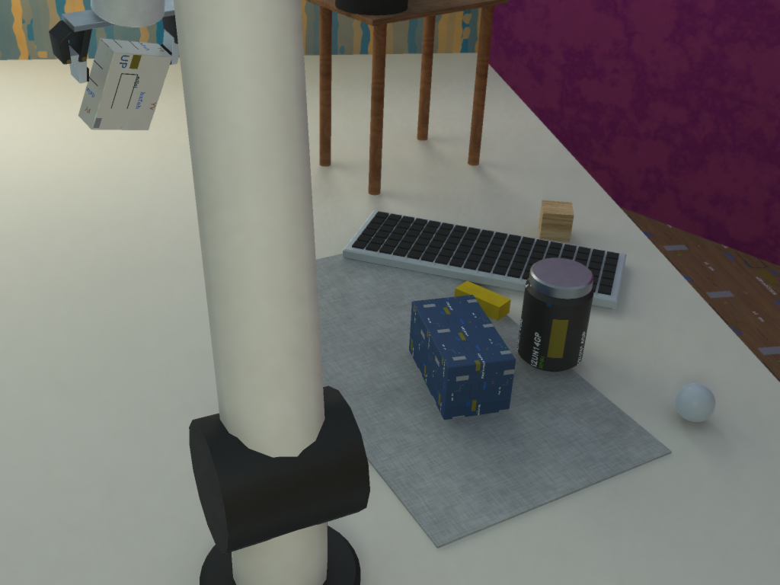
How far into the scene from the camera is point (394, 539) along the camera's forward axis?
0.790 meters

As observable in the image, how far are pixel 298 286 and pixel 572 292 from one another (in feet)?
1.491

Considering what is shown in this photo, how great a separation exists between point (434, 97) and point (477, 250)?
2.200 feet

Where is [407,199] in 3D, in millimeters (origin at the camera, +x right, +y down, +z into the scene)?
(27, -140, 1382)

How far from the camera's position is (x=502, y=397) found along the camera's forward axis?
3.063 feet

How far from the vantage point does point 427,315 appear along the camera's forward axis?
3.200 feet

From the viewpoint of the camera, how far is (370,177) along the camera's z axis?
4.528 feet

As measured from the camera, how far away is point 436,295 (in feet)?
3.742

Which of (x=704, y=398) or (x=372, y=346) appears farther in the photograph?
(x=372, y=346)

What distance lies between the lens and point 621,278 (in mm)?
1171

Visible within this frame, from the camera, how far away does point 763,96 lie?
304.7 cm

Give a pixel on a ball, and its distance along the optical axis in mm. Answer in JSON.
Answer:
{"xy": [695, 402], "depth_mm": 924}

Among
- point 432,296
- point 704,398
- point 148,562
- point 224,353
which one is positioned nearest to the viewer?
point 224,353

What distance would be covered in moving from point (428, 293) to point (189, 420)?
360mm

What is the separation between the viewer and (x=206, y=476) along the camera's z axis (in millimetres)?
632

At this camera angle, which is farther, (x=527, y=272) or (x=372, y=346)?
(x=527, y=272)

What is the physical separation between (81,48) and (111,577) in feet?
1.540

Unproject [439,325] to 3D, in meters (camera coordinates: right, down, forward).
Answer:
(0.052, 0.035, 0.960)
